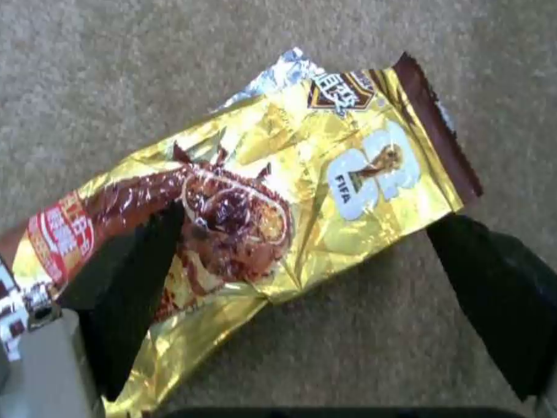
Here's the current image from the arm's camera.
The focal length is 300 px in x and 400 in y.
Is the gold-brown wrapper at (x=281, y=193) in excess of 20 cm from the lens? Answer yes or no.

No.

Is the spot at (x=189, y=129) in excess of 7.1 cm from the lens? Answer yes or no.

Yes.

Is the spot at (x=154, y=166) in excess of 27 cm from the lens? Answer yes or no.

No.

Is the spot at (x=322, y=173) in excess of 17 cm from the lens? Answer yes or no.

No.

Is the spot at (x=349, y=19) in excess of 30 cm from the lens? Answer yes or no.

No.

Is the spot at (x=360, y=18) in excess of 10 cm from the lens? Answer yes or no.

Yes.

